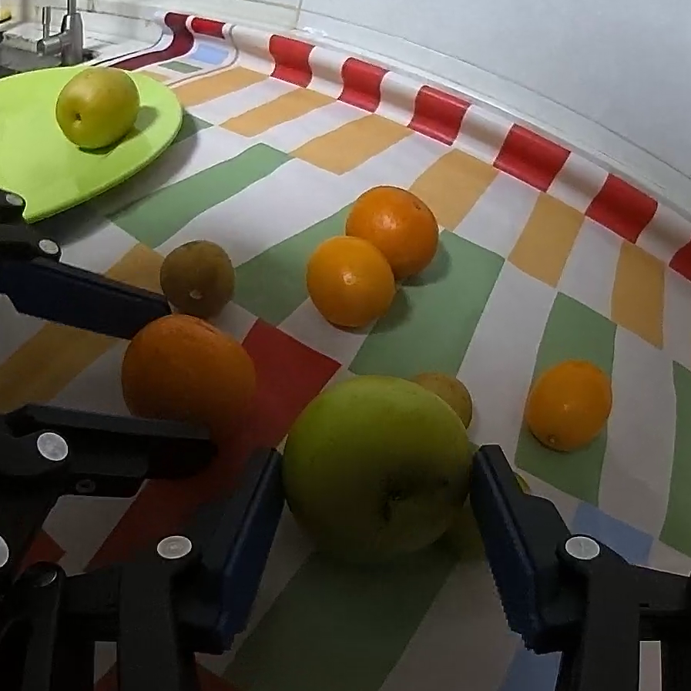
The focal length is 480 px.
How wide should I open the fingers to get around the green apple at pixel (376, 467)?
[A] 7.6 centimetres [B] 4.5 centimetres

[B] 4.5 centimetres

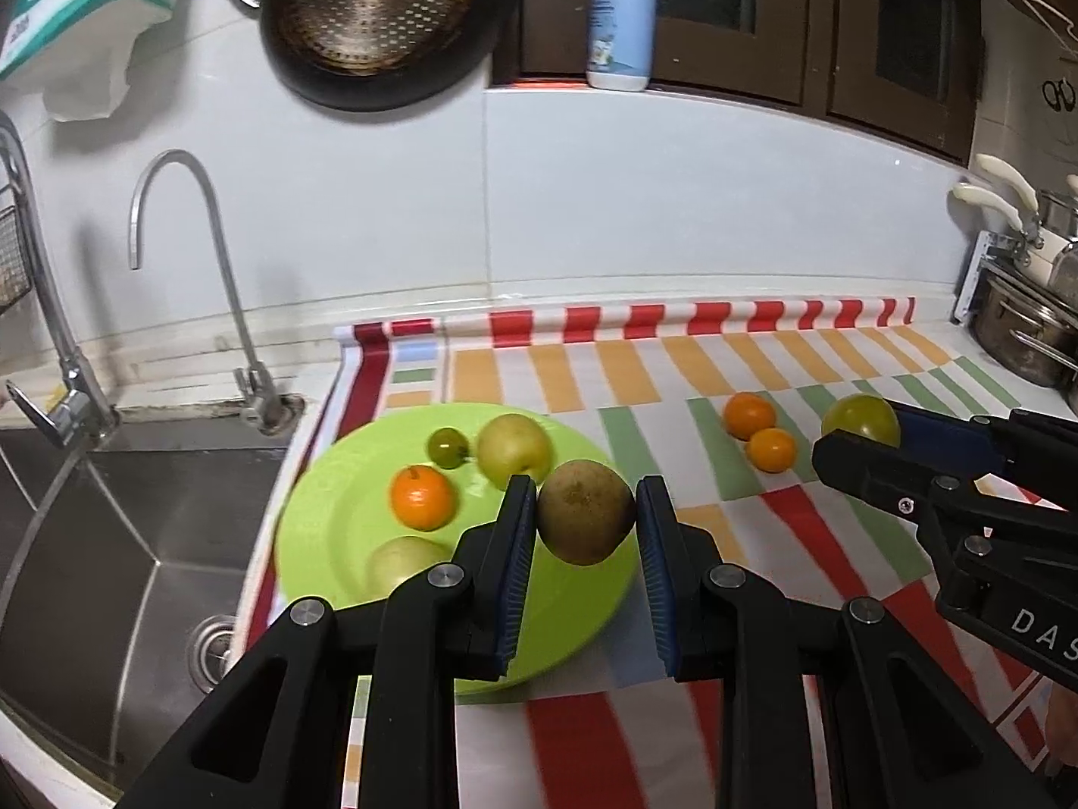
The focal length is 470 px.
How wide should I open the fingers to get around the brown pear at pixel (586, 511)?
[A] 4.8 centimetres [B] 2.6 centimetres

[B] 2.6 centimetres

